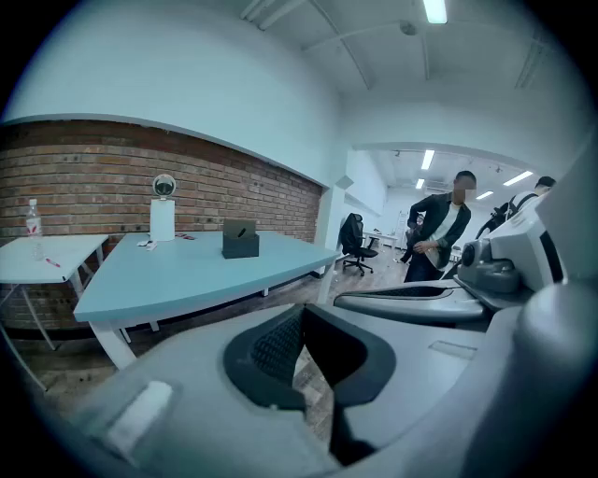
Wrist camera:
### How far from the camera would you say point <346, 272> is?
250.4 cm

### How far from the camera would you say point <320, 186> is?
192.8 cm

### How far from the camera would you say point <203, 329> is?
6.3 cm

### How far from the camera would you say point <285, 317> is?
8.3 cm

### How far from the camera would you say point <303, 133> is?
129.1 cm

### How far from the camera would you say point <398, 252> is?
466.8 cm

